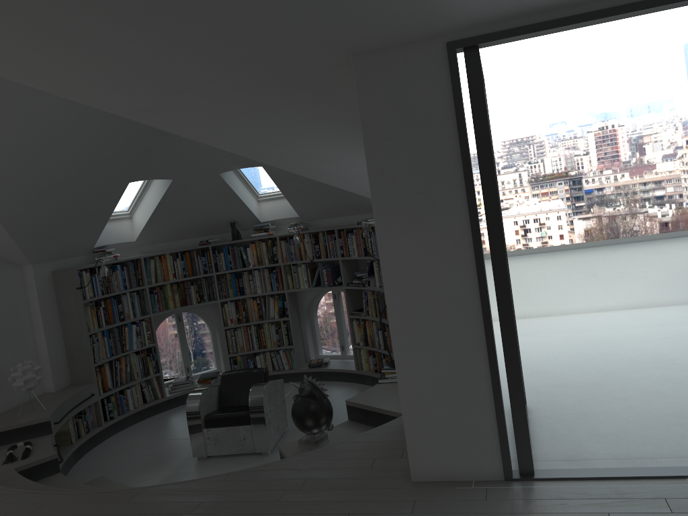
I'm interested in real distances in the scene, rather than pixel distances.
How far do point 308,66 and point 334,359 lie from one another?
5.72m

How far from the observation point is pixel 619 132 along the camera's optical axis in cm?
1768

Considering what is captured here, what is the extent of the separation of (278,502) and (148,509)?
0.82 meters

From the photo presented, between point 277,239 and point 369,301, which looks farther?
point 277,239

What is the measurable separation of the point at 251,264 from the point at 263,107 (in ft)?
15.2

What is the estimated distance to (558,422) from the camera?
12.9 feet

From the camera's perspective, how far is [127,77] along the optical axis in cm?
343

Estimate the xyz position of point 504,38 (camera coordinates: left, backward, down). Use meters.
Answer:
(-0.83, -3.07, -1.04)

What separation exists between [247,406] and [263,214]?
2.95m

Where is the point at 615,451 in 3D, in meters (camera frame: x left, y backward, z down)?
(-1.57, -3.45, 1.22)

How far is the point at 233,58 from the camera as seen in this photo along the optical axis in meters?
3.30

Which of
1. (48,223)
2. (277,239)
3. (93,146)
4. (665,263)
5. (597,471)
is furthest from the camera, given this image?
(277,239)

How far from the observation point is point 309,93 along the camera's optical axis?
11.9ft

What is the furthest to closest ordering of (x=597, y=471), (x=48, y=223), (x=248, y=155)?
(x=48, y=223), (x=248, y=155), (x=597, y=471)

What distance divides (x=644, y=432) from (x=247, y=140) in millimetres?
3173

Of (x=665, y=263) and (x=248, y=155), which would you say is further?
(x=665, y=263)

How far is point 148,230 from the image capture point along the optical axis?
7777 mm

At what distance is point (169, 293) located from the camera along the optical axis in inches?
313

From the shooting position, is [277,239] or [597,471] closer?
[597,471]

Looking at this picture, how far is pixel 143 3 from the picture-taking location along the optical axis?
2.87 metres

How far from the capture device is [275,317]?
822cm

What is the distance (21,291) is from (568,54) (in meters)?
16.8

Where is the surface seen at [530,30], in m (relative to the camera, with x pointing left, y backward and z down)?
(-0.95, -3.03, -1.07)
